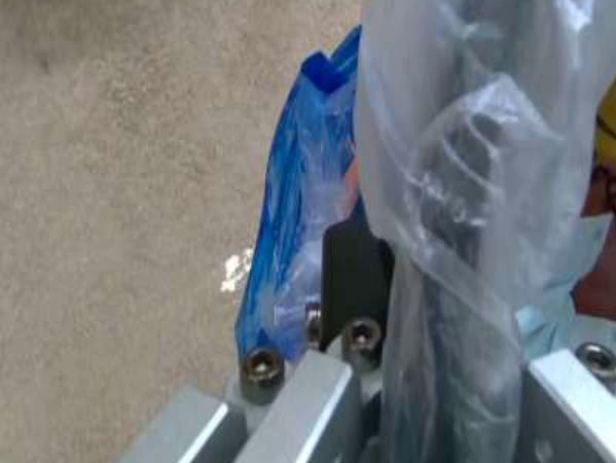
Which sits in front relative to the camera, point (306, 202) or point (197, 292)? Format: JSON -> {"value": "point (306, 202)"}
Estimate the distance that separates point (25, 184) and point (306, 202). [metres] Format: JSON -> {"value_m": 0.368}
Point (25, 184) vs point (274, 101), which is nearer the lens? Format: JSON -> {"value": "point (25, 184)"}
